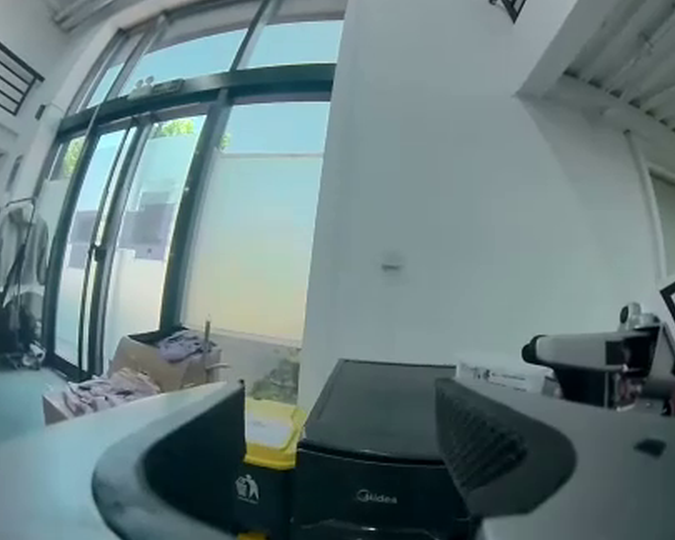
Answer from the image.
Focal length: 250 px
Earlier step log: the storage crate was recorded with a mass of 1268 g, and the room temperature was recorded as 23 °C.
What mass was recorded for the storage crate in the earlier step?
1268 g
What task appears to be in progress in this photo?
The specific task is unclear, but the open gripper is facing a black appliance and a bin without holding anything.
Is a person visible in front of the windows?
No, there is no person visible in front of the windows.
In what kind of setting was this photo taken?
A bright indoor room with tall windows
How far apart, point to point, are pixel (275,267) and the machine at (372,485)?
1.337 m
